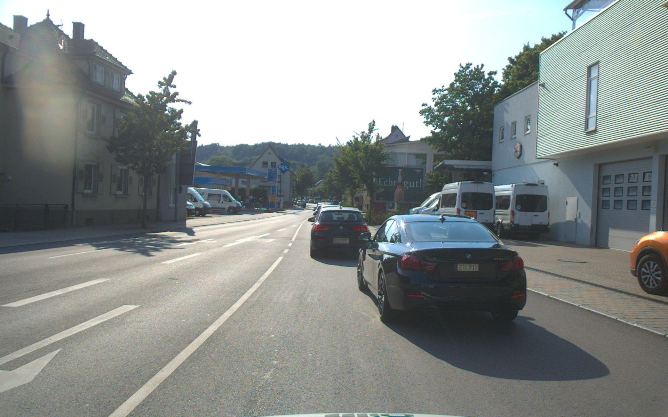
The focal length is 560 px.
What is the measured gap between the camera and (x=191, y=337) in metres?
6.41

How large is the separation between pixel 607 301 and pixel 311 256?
29.8 feet

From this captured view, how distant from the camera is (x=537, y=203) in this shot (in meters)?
28.1

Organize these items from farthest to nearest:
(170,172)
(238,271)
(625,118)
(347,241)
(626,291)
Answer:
(170,172)
(625,118)
(347,241)
(238,271)
(626,291)

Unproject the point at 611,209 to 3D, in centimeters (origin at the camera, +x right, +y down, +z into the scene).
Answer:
(1145, 17, 2361)

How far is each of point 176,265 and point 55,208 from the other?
53.8 feet

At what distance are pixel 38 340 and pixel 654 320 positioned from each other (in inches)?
299

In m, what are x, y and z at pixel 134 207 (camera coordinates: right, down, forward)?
(-12.20, 0.16, 33.44)

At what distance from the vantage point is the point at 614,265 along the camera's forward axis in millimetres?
15342

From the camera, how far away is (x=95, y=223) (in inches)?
1143

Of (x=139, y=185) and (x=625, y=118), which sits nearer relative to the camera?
(x=625, y=118)

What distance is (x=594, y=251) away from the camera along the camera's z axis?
20.8m

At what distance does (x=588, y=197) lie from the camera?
2524cm

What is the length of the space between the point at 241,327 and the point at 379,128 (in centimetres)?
3588

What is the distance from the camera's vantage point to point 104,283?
10.3 m

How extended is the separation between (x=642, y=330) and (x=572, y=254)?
12.4 m

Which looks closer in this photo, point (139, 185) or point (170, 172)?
point (139, 185)

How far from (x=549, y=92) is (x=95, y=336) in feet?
84.6

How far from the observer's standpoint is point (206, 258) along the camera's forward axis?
15380 mm

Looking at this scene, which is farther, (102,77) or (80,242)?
(102,77)

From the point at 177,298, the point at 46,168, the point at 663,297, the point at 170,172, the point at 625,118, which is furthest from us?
the point at 170,172

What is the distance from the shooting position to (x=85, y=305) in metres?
8.07

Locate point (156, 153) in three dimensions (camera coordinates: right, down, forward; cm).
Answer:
(-1023, -273, 3128)
